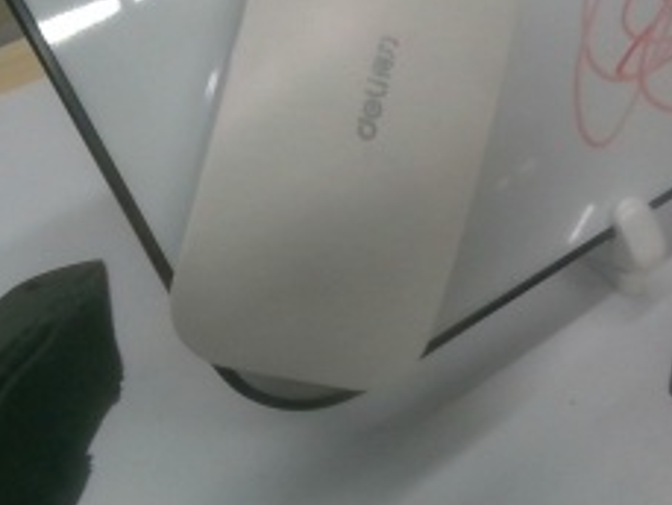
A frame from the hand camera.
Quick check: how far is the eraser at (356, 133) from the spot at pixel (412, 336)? Around 4.8 centimetres.
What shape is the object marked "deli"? Rectangular with rounded corners
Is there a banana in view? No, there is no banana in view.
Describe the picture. A pale object marked "deli" lies over the corner of a glossy white board with a dark edge and red scribbles, with a dark green piece at the left and a small white peg-like part at the right.
